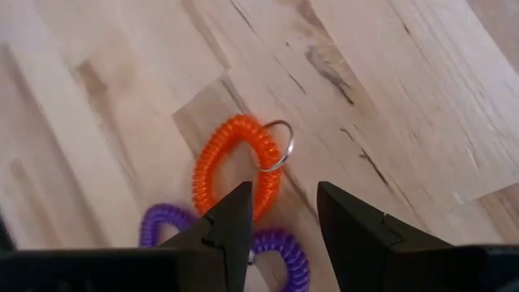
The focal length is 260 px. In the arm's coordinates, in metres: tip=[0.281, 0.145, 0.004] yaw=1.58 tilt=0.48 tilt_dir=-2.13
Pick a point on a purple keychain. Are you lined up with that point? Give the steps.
Purple keychain: pixel (271, 240)
Where the gripper would land: (300, 183)
Offset right in the picture: about -0.011 m
Offset up in the picture: about -0.027 m
Picture right, in the arm's axes = (cos(yaw), sin(yaw)) = (cos(1.58), sin(1.58)) = (-0.009, 1.000)
Picture up, in the arm's axes = (-sin(yaw), cos(yaw)) = (-1.000, -0.009)
Move = offset right * picture right + offset up * picture up = -0.011 * (-0.009, 1.000) + (-0.027) * (-1.000, -0.009) = (0.027, -0.011) m
Target = tip + move = (0.281, 0.145) + (0.027, -0.011) = (0.308, 0.134) m
Distance to move = sqrt(0.027^2 + (-0.011)^2) = 0.029 m
Lined up (within 0.02 m)? 0.029 >= 0.02, so no
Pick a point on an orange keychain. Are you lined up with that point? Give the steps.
Orange keychain: pixel (242, 128)
Where the gripper would land: (300, 183)
Offset right in the picture: about -0.026 m
Offset up in the picture: about 0.025 m
Picture right, in the arm's axes = (cos(yaw), sin(yaw)) = (cos(1.58), sin(1.58)) = (-0.009, 1.000)
Picture up, in the arm's axes = (-sin(yaw), cos(yaw)) = (-1.000, -0.009)
Move = offset right * picture right + offset up * picture up = -0.026 * (-0.009, 1.000) + 0.025 * (-1.000, -0.009) = (-0.025, -0.026) m
Target = tip + move = (0.281, 0.145) + (-0.025, -0.026) = (0.256, 0.119) m
Distance to move = sqrt((-0.025)^2 + (-0.026)^2) = 0.036 m
Lined up (within 0.02 m)? 0.036 >= 0.02, so no
